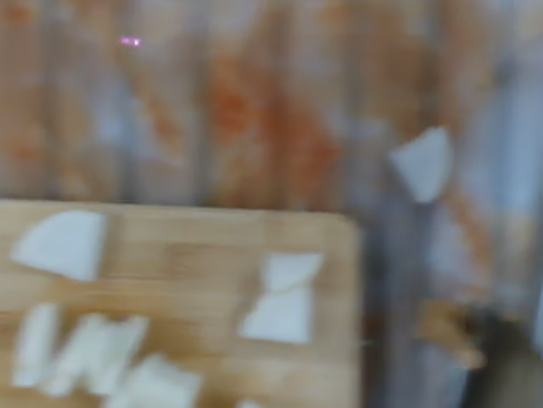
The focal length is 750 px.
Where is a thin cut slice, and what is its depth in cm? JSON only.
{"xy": [278, 322], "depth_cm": 39.2}
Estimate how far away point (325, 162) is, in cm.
40.5
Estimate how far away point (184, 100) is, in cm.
40.1
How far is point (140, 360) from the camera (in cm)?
38.8
